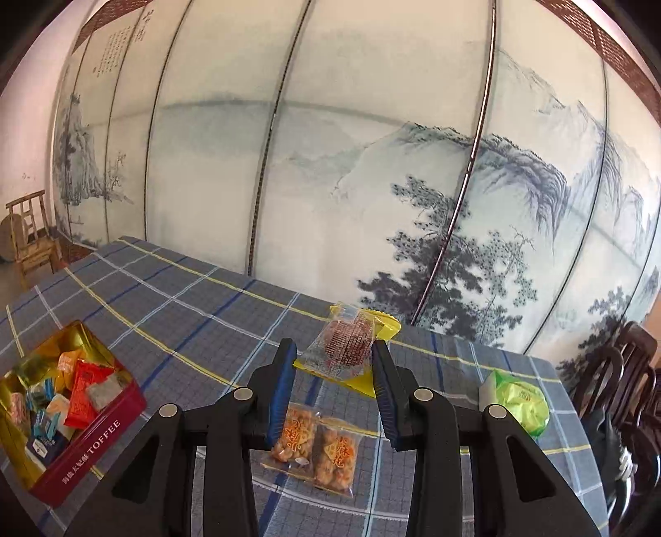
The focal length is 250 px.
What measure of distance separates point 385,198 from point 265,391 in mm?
565

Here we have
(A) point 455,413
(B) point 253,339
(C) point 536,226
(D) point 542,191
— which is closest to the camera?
(A) point 455,413

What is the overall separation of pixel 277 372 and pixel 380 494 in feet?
0.82

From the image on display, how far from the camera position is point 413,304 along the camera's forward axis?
663mm

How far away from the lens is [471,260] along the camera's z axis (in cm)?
58.6

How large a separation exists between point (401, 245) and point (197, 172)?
2.057 ft

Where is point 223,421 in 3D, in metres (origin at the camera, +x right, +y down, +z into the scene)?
(-0.033, 0.042, 0.063)

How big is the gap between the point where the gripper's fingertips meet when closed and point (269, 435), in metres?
0.07

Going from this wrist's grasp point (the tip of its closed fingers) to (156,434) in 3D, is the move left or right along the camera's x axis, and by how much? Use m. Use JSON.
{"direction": "left", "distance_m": 0.053}

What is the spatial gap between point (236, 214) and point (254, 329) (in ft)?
1.31

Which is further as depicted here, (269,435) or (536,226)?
(536,226)

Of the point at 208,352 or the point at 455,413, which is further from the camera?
the point at 208,352

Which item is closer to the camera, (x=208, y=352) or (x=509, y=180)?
(x=208, y=352)

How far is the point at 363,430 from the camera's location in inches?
11.31

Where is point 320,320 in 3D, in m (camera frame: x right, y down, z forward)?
(-0.022, 0.078, 0.485)

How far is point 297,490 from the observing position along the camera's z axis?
198mm

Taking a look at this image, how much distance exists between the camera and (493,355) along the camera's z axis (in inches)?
19.19

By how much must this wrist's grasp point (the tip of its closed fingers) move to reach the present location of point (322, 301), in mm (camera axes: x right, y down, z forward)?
(-21, 11, 415)

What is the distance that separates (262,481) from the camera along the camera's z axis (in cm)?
19.8

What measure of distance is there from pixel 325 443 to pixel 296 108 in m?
0.68

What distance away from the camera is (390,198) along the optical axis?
0.57 m

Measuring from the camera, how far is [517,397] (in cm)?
29.8

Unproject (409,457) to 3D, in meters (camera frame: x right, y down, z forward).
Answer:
(0.098, 0.226, 0.255)

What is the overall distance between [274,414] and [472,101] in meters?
0.68

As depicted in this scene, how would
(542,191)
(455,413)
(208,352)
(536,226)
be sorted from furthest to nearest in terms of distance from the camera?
(536,226)
(542,191)
(208,352)
(455,413)

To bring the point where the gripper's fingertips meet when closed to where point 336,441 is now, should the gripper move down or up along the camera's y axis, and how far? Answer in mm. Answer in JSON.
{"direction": "down", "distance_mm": 149}

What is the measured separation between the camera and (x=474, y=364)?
1.474 ft
